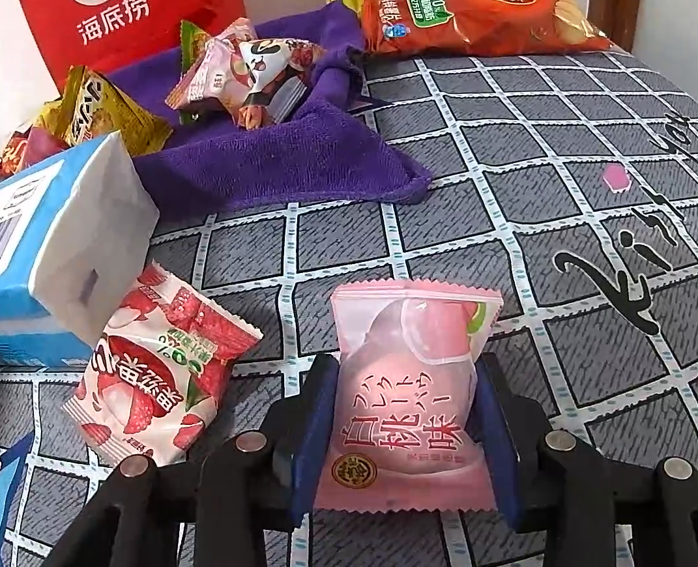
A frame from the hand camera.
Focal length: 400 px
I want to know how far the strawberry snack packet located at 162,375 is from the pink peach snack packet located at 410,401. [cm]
Estimated: 8.0 cm.
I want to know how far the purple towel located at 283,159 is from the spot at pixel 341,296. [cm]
Estimated: 8.2 cm.
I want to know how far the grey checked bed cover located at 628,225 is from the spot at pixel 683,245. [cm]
Estimated: 2.8 cm.
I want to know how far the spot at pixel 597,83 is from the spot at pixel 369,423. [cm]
Estimated: 27.1 cm.
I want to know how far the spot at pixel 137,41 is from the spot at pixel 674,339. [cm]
Estimated: 46.9 cm.
